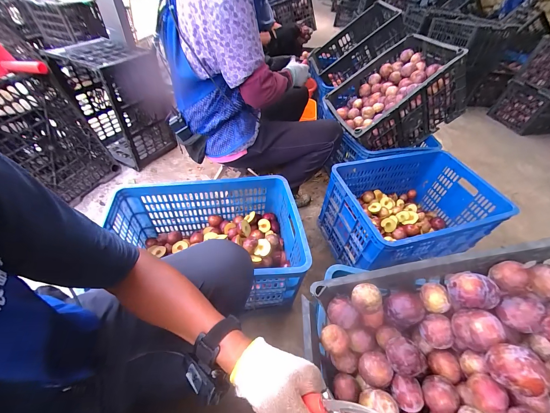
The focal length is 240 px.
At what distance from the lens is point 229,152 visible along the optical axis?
2.731 ft

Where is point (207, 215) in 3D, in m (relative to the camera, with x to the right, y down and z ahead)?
(-0.249, 0.035, 0.891)

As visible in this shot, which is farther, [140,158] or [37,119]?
[140,158]

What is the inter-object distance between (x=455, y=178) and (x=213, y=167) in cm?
110.0

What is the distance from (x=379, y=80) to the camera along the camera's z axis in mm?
1148

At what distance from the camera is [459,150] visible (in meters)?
1.585

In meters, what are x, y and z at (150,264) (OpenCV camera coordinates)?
(-0.191, 0.089, 0.373)

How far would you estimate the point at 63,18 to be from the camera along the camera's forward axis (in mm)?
1832

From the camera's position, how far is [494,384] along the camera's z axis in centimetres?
34.0

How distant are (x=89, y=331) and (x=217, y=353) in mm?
213

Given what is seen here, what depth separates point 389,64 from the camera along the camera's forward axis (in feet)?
3.765

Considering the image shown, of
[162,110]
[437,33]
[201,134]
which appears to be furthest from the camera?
[437,33]

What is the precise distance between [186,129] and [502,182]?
1685mm

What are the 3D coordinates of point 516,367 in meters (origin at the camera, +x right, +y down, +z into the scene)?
(0.319, 0.212, 0.320)

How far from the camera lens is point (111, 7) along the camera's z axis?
1062 millimetres

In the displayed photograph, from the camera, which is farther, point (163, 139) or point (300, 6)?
point (300, 6)

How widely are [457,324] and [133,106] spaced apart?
1.306 m

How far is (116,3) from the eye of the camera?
42.09 inches

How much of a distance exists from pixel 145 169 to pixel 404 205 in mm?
1254

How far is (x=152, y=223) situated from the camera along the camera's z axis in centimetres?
87.6

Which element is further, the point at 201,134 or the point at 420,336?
the point at 201,134

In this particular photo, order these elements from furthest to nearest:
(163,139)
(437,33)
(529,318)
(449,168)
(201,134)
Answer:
(437,33) > (163,139) > (449,168) > (201,134) > (529,318)

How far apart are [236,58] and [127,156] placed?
0.967 meters
